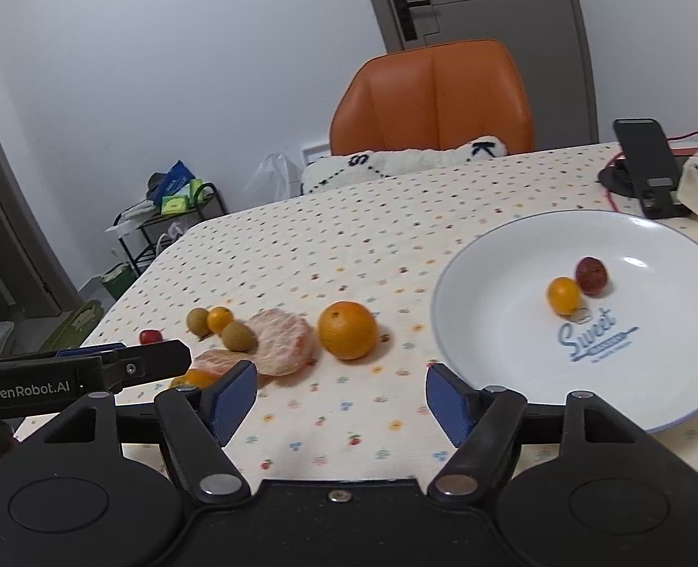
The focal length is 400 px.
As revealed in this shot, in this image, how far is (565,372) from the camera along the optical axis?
0.683ft

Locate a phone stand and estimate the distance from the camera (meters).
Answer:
(648,166), 0.309 meters

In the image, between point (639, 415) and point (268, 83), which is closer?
point (639, 415)

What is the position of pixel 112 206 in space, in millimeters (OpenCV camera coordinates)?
(-1442, -464, 2121)

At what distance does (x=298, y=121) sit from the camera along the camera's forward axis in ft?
5.620

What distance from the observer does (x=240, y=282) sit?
427 mm

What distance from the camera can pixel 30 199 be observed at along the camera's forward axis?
201.3 centimetres

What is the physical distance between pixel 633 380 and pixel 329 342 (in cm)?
19.7

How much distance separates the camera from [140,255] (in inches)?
84.55

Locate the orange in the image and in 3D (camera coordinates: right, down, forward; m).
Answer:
(347, 330), at (-0.001, 0.031, 0.265)

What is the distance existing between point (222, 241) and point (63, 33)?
2.160 meters

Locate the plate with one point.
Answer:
(500, 349)

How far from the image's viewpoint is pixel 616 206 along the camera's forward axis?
335 millimetres

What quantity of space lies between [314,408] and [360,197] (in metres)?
0.342

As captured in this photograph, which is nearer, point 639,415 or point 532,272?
point 639,415

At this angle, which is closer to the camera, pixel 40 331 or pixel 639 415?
pixel 639 415

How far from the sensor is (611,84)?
3.867ft

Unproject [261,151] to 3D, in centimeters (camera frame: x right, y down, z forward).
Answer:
(-41.6, -62.8, 181.9)

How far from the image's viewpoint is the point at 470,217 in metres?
0.389

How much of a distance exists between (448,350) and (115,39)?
2217 millimetres
